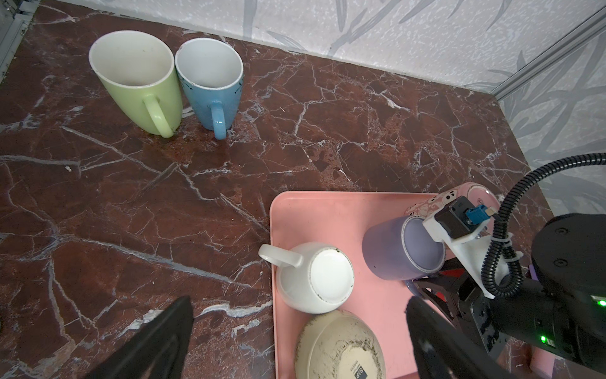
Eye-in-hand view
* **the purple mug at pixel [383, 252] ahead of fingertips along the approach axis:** 176 mm.
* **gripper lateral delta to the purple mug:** 121 mm right.
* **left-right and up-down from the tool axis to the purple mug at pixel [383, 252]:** 121 mm right and 132 mm down.
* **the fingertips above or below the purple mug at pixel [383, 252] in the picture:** Below.
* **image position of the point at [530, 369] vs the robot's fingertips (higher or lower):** Lower.
